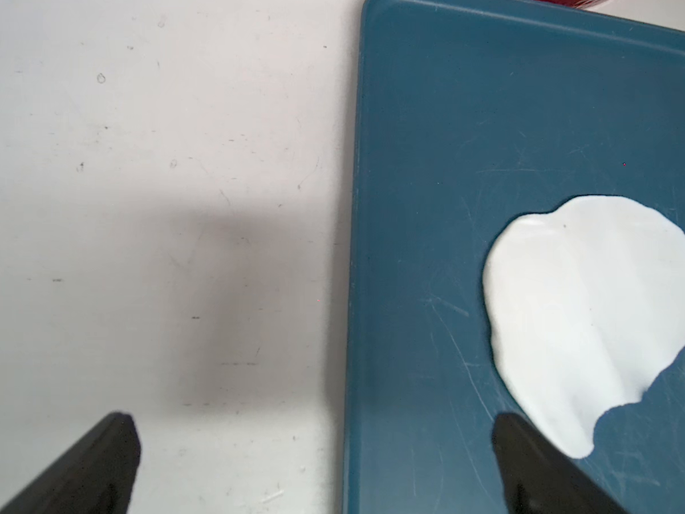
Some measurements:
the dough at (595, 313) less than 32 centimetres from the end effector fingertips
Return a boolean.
True
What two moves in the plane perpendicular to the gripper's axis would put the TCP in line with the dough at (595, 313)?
14.2 centimetres right; 4.5 centimetres down
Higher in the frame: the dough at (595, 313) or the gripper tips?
The dough at (595, 313)
